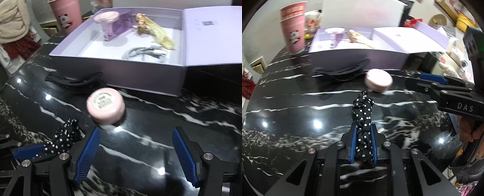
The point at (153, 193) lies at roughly 12.2 centimeters from the camera.
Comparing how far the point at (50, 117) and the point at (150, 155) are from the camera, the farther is the point at (50, 117).
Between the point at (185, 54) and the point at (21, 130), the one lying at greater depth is the point at (21, 130).
